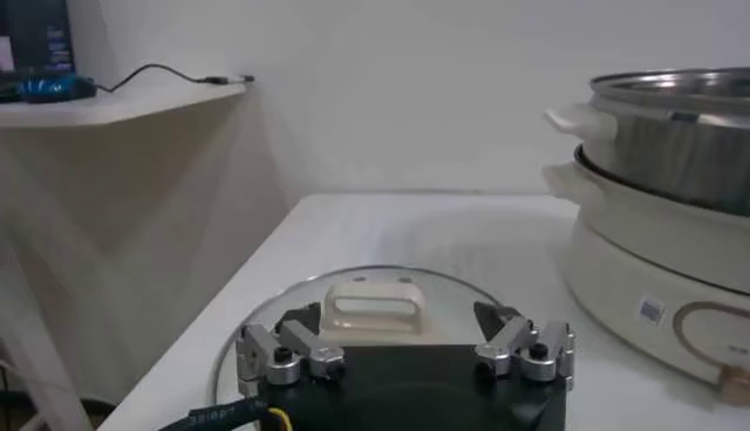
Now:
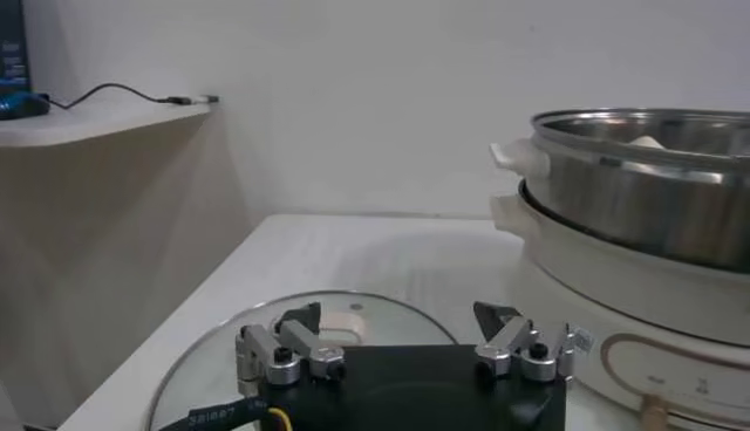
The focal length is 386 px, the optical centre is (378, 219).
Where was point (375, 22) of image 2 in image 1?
out of view
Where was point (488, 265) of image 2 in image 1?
[533, 239]
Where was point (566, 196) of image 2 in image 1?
[634, 158]
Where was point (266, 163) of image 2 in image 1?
[302, 142]
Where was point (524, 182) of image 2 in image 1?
[580, 149]
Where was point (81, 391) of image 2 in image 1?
[130, 367]
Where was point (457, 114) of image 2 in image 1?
[497, 85]
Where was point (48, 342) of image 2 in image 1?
[99, 321]
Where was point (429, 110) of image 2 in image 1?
[468, 82]
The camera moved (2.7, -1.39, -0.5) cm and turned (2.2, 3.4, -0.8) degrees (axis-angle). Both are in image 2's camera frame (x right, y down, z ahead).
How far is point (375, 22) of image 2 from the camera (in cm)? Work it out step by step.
Match in image 1: out of view, so can't triangulate
Depth ≈ 62.0 cm
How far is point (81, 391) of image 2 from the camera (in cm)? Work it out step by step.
Match in image 1: (130, 367)
Lens distortion: small
Without the rotation = (130, 367) rotated by (-2.2, -3.4, 0.8) degrees = (90, 387)
Parallax in x = 90 − 81 = 9 px, too small to triangulate
Depth ≈ 102.0 cm
